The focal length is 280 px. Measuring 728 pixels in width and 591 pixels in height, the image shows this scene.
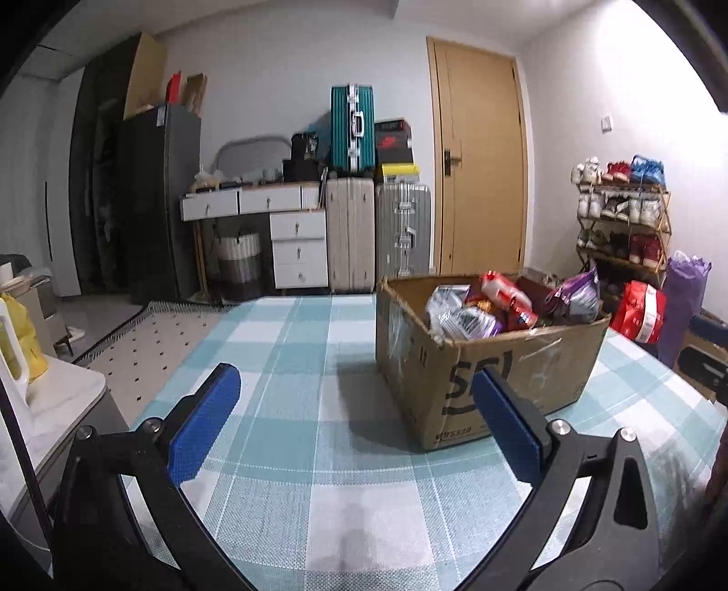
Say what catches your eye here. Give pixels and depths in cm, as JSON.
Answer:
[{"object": "checked teal worktop", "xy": [291, 437], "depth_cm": 21.8}]

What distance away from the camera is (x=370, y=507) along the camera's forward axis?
15.1cm

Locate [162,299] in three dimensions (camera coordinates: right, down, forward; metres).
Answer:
(-1.586, 0.101, 1.878)

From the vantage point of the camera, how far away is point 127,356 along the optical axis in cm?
109.9

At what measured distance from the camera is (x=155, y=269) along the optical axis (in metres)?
1.816

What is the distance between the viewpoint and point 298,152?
177.7cm

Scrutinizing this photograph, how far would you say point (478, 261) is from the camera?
2777 mm

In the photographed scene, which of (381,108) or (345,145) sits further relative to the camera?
(381,108)

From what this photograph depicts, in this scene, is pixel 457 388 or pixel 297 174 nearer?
pixel 457 388

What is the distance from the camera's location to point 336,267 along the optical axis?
193.0 cm

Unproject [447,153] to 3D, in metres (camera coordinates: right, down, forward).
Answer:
(0.871, -1.306, 2.426)

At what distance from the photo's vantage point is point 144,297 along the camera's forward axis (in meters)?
1.892

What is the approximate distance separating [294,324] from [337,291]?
1.523 m

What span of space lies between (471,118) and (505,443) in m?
3.107

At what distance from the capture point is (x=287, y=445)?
0.679ft

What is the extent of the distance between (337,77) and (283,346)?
8.830 ft

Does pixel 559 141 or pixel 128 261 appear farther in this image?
pixel 559 141

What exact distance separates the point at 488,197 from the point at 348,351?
2.815 m
